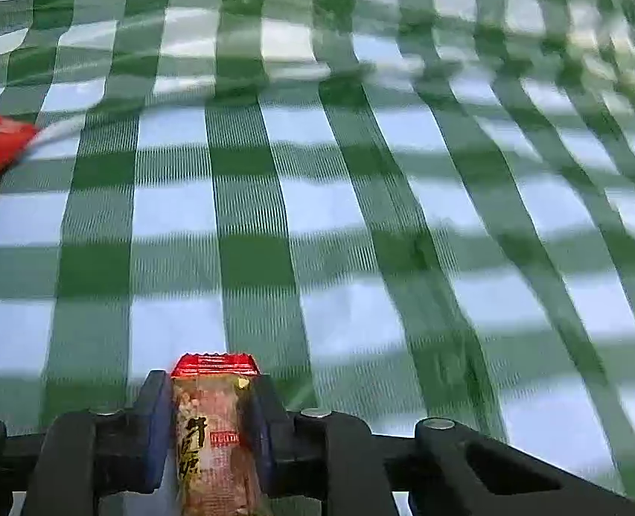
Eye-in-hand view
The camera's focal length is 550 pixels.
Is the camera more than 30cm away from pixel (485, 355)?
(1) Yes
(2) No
(2)
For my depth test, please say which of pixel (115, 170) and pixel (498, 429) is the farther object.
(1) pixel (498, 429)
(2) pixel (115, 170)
(2)
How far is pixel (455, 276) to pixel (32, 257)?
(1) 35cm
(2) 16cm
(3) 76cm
(2)
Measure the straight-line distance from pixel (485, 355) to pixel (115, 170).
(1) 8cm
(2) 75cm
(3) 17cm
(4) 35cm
(3)
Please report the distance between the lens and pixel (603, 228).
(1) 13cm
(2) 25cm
(2)
